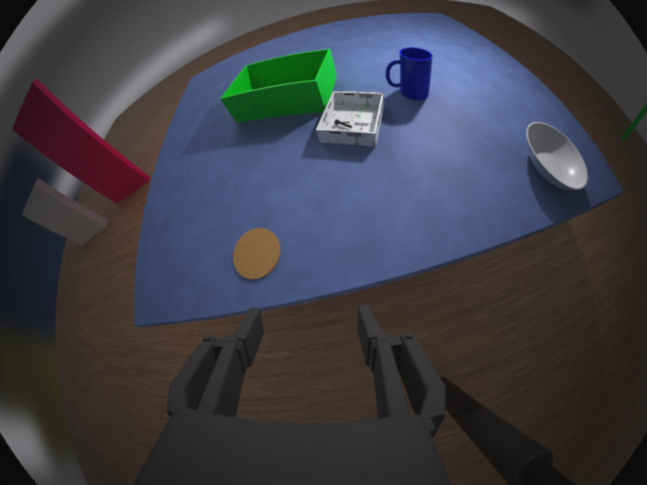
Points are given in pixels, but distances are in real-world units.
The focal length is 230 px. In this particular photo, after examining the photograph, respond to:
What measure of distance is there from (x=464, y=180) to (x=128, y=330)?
6.851 ft

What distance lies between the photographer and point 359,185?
0.386 meters

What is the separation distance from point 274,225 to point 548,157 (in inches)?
23.57

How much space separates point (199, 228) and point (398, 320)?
851mm

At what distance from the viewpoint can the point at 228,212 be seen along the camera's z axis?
16.96 inches

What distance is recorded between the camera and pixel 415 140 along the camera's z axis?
15.55 inches

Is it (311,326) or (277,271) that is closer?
(277,271)

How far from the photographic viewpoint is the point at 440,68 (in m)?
0.466

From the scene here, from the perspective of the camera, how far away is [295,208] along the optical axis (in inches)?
15.66

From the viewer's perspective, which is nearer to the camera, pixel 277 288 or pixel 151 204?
pixel 277 288

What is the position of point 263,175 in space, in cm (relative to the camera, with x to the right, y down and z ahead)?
(-11.9, -13.4, 44.2)

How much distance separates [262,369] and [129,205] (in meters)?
2.042

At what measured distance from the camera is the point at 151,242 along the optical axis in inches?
18.29

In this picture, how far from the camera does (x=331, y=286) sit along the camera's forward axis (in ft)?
1.108

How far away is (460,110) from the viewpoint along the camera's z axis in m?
0.401

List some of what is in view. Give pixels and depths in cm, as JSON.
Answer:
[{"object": "bolt", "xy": [341, 123], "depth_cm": 43.3}, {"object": "bin", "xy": [282, 94], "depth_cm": 43.7}, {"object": "bowl", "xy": [555, 156], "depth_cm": 30.6}, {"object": "mug", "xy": [412, 73], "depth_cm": 37.1}, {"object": "coaster", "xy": [256, 253], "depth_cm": 38.0}]

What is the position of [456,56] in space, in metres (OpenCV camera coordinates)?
(0.417, -0.587, 0.482)

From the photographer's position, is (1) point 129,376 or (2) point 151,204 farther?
(1) point 129,376
